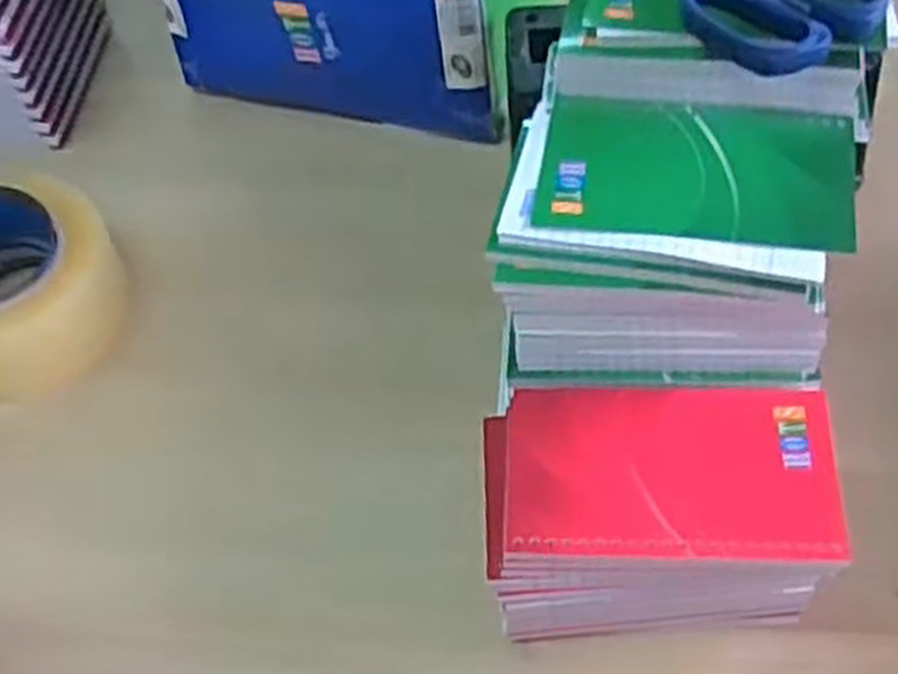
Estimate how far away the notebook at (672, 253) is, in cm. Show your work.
Opposite edges: (498, 213), (827, 260)
Real span ≈ 14.0 cm
Apparent span = √((827 - 498)² + (260 - 213)²) = 332 px
Focal length ≈ 1010 px
Distance = focal length · real span / apparent span = 1010 · 14.0 / 332 = 42.6 cm
